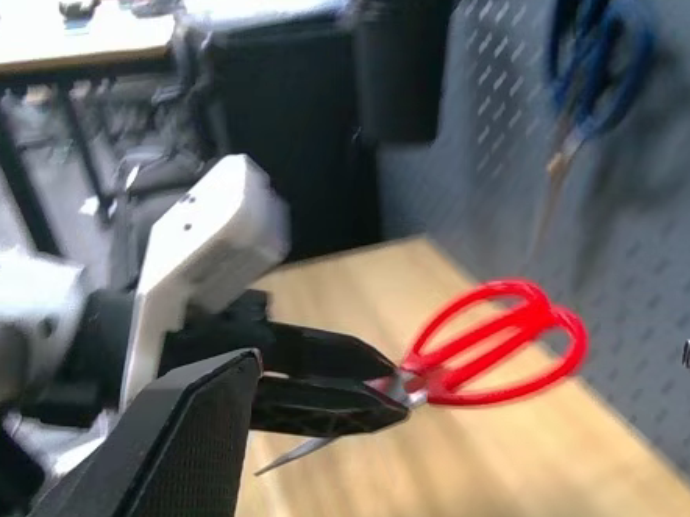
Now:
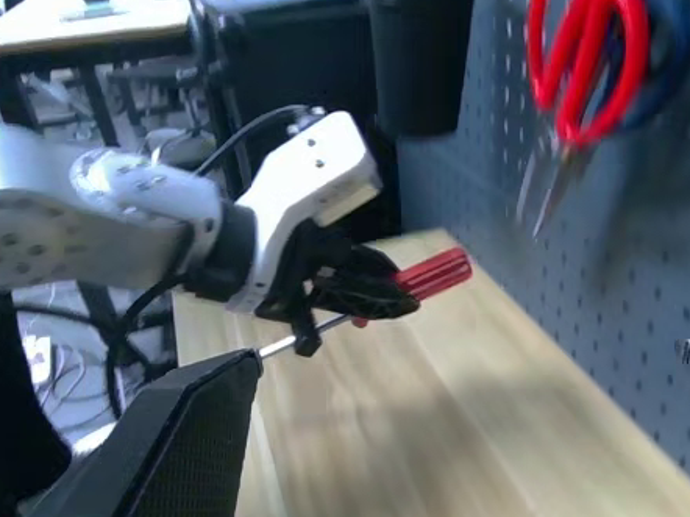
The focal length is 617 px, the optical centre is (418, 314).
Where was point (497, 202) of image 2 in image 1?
[476, 207]
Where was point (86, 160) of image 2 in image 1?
moved
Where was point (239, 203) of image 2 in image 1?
moved
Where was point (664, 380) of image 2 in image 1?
[636, 366]
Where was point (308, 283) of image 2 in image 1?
moved
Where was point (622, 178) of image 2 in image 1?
[593, 178]
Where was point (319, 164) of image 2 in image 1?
moved
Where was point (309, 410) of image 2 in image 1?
hidden
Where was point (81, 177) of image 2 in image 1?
moved
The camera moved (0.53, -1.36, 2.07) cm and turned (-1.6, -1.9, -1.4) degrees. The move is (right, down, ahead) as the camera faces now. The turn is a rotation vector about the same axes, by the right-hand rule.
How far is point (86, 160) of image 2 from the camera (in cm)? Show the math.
Same point in image 1: it moved, so can't triangulate
Estimated depth ≈ 29.6 cm
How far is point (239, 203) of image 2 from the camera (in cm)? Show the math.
Same point in image 1: it moved, so can't triangulate
Estimated depth ≈ 36.0 cm
